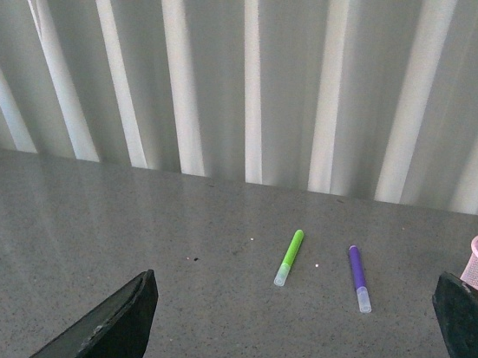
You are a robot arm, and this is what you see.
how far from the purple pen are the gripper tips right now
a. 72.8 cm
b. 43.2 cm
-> b.
